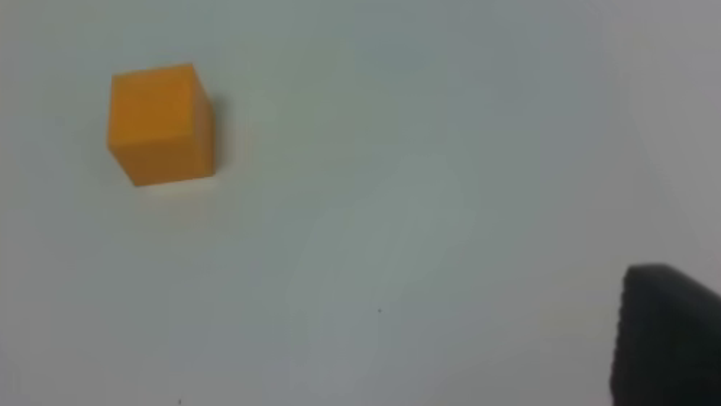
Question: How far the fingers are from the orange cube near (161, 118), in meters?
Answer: About 0.233 meters.

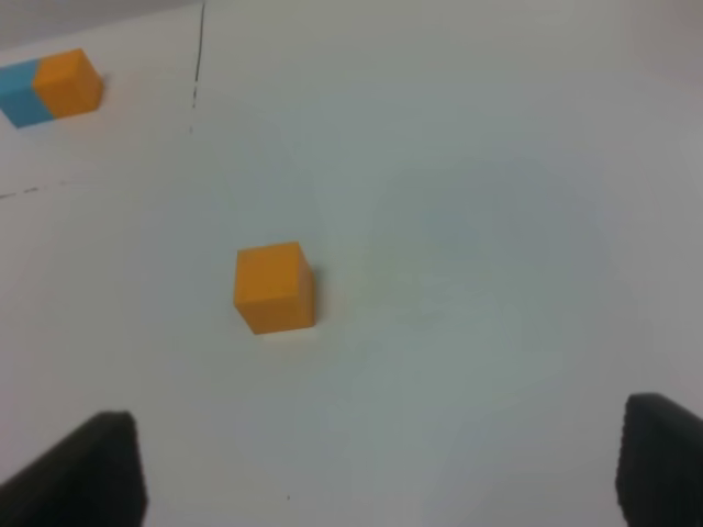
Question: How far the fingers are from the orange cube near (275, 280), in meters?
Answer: About 0.234 meters.

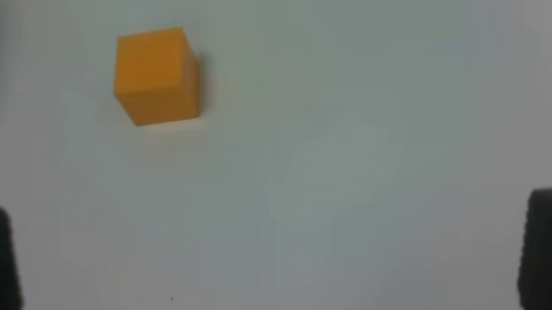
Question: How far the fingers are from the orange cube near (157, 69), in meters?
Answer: About 0.233 meters.

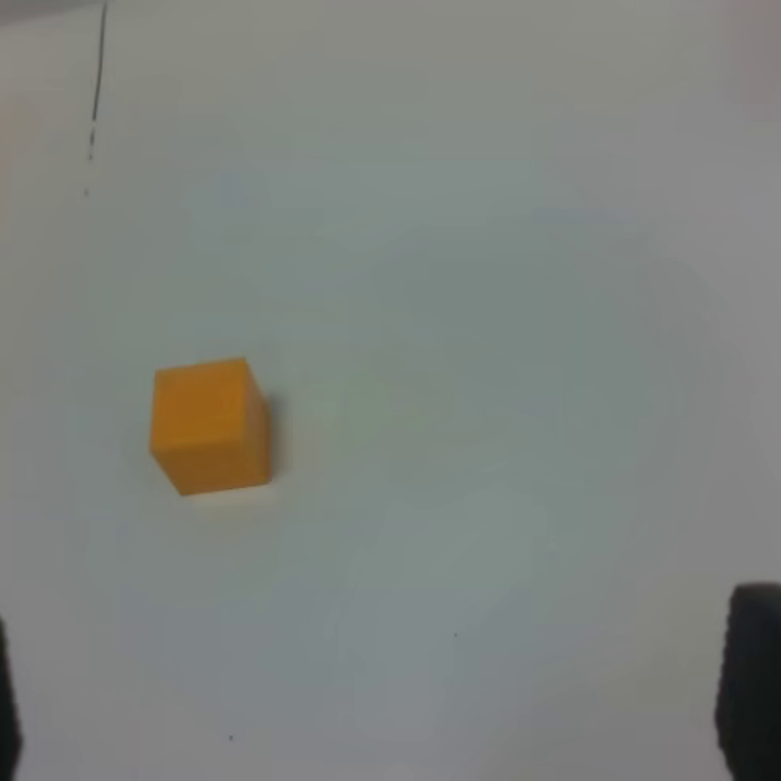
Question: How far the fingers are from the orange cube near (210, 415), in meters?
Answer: About 0.233 meters.

